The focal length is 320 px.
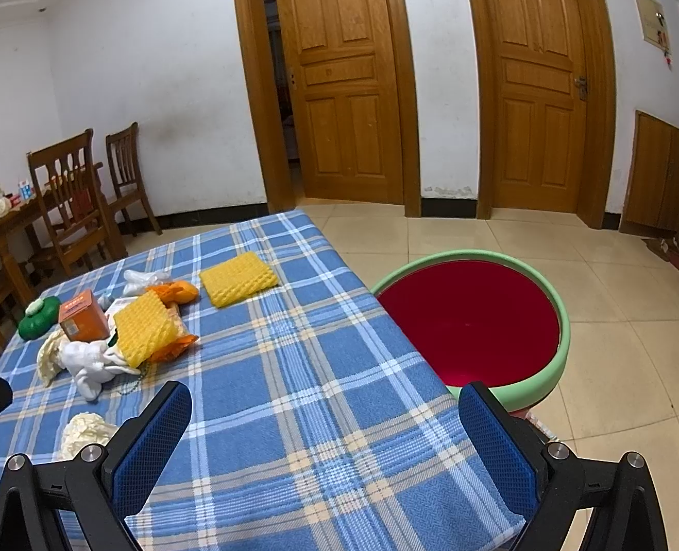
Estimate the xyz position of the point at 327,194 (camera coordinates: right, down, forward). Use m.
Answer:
(-0.087, -0.600, 2.300)

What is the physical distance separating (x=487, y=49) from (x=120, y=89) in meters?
2.48

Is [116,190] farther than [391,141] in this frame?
Yes

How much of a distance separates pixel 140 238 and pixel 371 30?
2281 millimetres

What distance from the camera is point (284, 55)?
1.85 metres

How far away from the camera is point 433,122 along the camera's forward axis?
1.58 metres

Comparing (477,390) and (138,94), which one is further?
(138,94)

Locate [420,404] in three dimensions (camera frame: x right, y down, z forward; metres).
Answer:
(0.055, 0.087, 0.198)

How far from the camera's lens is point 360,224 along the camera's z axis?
1.87 metres

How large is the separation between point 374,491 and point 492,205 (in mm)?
2156

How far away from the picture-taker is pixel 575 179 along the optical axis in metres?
1.73

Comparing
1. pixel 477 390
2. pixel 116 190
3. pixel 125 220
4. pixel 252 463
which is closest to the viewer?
pixel 477 390

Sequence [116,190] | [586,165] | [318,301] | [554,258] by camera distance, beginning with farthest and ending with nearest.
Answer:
[116,190]
[586,165]
[554,258]
[318,301]

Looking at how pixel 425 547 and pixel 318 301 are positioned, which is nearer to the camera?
pixel 425 547

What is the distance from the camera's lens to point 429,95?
1.50m

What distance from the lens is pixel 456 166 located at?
5.571 feet

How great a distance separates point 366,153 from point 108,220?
1651 mm

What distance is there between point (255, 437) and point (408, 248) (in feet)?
4.83

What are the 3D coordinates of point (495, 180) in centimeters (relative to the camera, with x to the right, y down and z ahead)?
(103.6, -63.6, 187.0)

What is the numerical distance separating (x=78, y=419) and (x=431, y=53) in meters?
1.91

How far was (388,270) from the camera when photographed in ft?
4.66

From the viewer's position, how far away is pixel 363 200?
2215 mm

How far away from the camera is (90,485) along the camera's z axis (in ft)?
0.14
